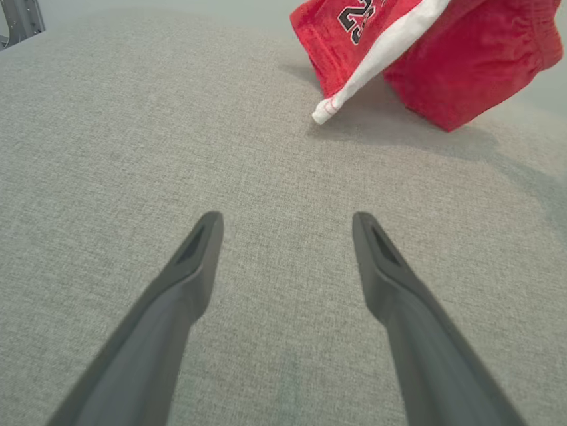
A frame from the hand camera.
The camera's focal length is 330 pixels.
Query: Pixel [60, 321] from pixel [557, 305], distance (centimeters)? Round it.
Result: 26 centimeters
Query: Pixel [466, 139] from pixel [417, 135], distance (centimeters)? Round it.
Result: 5 centimeters
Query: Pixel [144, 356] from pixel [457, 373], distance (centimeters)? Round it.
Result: 6 centimeters
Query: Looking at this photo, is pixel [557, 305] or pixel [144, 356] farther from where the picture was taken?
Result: pixel [557, 305]
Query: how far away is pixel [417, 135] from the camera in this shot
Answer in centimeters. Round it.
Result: 27 centimeters
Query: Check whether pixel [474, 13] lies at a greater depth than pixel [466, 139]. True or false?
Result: false
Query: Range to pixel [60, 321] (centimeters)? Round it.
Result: 14 centimeters
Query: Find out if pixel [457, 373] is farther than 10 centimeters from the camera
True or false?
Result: false
